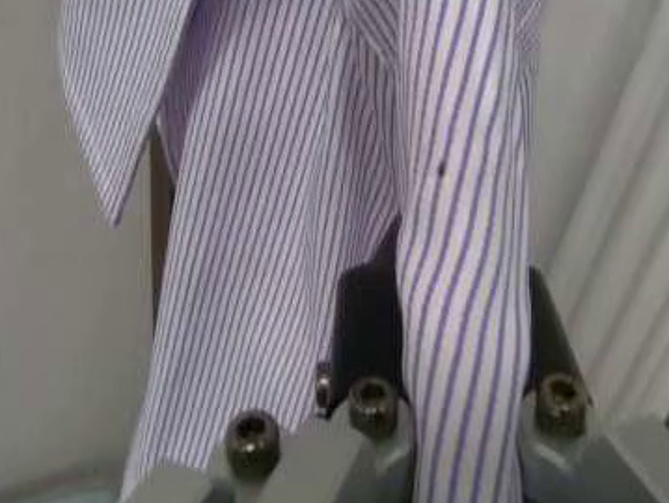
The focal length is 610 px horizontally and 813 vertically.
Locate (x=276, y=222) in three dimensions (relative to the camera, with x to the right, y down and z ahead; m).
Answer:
(-0.016, -0.006, 0.172)

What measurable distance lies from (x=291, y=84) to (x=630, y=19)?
18.81 inches

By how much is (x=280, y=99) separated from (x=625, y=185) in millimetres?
476

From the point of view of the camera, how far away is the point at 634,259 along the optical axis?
549 mm

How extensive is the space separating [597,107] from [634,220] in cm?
8.9

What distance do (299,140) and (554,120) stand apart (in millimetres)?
483

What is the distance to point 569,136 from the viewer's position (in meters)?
0.583

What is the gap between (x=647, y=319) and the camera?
21.27 inches

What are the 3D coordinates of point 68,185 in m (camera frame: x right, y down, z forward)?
(-0.238, -0.044, 0.557)

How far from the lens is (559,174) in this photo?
23.36 inches

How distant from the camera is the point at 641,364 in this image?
549 millimetres

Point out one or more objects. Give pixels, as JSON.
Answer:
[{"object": "shirt", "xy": [461, 183]}]

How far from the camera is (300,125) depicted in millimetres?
168

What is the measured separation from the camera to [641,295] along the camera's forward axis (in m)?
0.544

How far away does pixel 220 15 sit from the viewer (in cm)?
16.8
